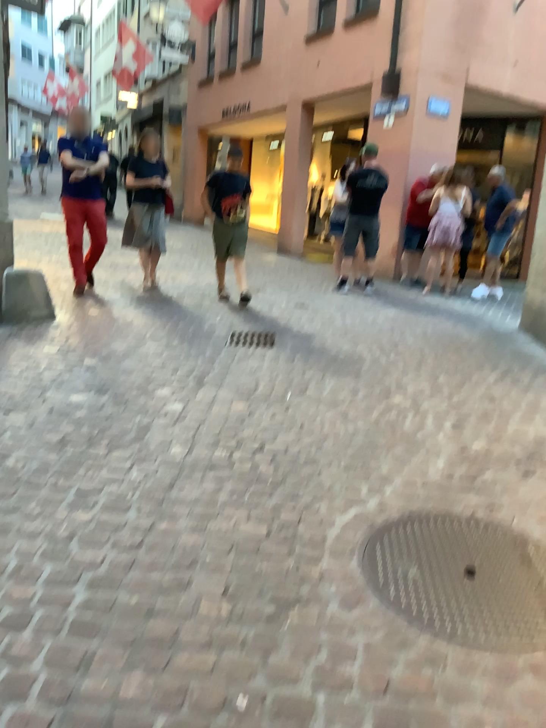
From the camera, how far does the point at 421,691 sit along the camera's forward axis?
1.50m

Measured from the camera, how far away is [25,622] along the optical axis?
1.67 m

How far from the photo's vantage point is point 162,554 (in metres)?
2.01

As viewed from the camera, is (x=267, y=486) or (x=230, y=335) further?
(x=230, y=335)

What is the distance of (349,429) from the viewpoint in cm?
314

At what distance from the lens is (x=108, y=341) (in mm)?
4379

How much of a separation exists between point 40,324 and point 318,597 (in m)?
3.55

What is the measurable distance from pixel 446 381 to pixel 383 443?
4.10 ft

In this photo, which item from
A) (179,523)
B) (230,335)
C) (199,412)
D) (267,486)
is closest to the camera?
(179,523)

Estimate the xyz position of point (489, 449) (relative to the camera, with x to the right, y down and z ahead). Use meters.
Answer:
(1.06, 0.46, 2.96)

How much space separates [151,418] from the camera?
123 inches

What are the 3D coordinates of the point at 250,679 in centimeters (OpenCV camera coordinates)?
(-5, 81, 151)

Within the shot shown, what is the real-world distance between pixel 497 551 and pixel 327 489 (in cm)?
70

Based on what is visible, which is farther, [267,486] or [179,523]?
[267,486]

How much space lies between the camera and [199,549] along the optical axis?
2.06 m

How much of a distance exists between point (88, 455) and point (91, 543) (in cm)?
68

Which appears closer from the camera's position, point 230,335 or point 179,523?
point 179,523

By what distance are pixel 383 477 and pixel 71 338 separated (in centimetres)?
268

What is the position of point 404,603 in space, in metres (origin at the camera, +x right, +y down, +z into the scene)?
(0.40, 0.74, 1.82)

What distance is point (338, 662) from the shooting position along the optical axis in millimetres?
1575

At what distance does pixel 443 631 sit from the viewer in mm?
1712

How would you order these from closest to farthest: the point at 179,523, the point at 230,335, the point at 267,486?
the point at 179,523 → the point at 267,486 → the point at 230,335

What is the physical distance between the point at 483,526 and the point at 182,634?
1221mm
